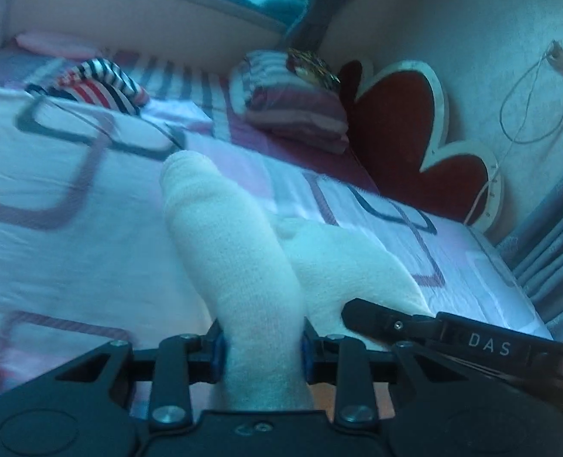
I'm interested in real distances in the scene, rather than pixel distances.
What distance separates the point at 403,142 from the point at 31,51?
73.21 inches

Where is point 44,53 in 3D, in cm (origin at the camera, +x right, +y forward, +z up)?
(-112.5, 105.9, 88.1)

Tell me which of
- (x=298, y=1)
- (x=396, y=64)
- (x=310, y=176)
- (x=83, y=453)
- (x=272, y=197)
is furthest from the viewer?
(x=298, y=1)

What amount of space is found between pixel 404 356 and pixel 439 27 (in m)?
1.829

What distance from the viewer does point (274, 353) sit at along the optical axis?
121 millimetres

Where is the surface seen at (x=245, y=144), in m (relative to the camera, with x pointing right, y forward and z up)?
(-0.131, 1.162, 0.313)

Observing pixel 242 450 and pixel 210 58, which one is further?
pixel 210 58

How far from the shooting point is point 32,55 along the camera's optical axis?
100.0 cm

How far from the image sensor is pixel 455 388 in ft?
0.208

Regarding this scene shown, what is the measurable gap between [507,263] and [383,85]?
1103 mm

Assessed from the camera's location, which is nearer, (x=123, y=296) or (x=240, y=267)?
(x=240, y=267)

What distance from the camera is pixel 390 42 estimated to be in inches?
64.24

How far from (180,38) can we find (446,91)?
4.688 ft

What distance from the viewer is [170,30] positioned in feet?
4.902

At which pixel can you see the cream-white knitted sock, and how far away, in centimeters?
[225,257], 14.7 centimeters

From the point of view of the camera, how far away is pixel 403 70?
1383mm

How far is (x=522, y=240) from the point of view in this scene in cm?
79.6

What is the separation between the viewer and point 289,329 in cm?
12.8
